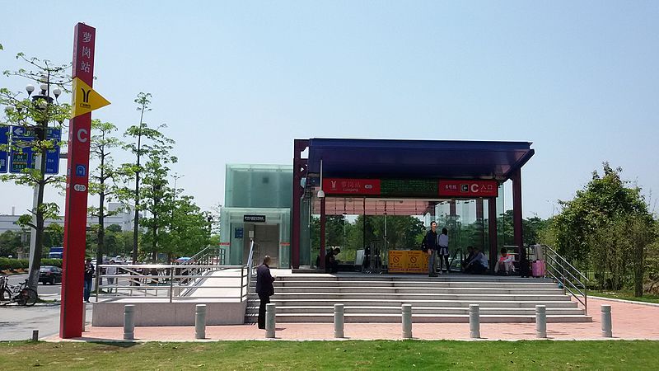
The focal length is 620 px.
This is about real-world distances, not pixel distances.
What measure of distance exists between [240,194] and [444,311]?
67.7 ft

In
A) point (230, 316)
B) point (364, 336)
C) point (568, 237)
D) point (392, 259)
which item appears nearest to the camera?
point (364, 336)

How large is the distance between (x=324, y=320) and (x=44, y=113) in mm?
15405

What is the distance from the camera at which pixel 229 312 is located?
53.6 ft

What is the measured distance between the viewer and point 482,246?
2478cm

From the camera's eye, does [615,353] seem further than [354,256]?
No

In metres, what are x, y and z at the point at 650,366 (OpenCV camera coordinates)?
(5.27, 2.97, 10.23)

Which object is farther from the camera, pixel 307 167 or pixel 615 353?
pixel 307 167

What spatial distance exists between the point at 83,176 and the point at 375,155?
34.2 ft

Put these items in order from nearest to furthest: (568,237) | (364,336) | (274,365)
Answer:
(274,365)
(364,336)
(568,237)

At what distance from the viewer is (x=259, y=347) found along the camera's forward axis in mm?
12070

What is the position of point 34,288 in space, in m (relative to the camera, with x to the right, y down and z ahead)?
(-12.32, 4.31, 26.02)

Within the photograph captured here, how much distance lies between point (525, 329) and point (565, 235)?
2291 centimetres

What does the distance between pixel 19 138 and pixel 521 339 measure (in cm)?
2094

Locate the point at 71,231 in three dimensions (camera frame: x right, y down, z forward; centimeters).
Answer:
(-575, 102, 1389)

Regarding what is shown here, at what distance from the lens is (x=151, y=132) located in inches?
1457

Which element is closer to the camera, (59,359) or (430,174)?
(59,359)

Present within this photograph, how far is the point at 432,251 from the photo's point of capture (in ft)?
69.0

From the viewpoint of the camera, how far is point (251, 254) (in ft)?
62.6

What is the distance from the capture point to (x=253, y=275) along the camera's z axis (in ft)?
68.7

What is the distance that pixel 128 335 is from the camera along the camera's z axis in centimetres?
1321

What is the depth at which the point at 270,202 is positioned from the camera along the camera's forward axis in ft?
118

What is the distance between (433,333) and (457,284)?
5.41m
